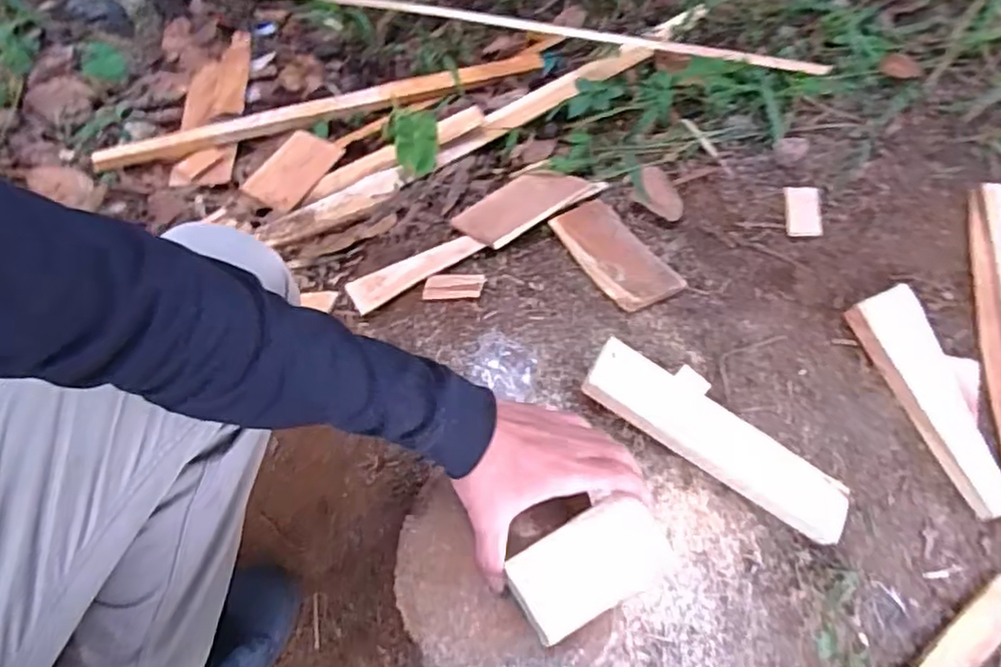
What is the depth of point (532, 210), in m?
0.936
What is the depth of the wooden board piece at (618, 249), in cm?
85.6
